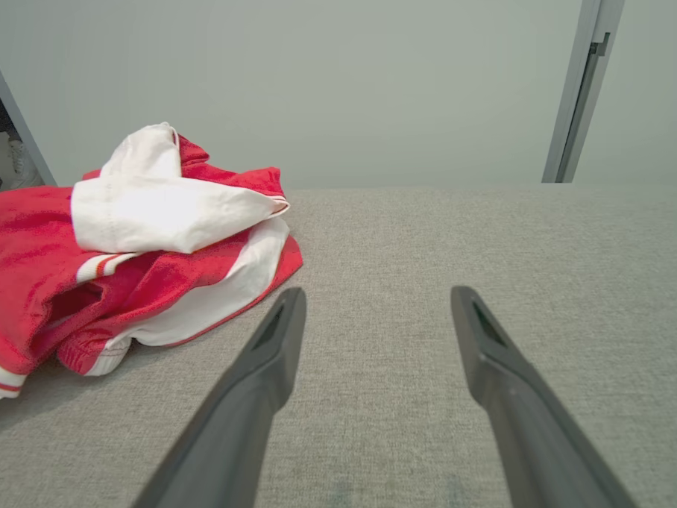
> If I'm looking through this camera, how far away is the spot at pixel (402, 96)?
Approximately 0.627 m.
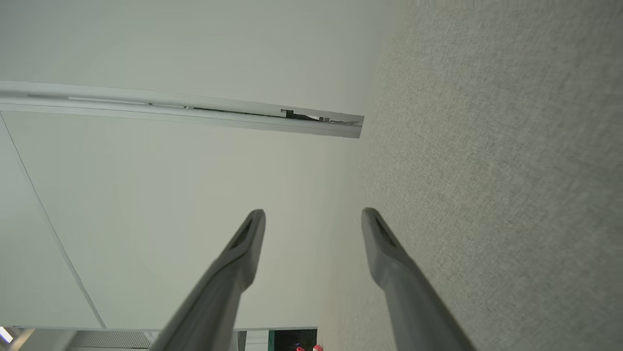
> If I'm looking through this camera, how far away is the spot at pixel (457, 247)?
Approximately 0.163 m.
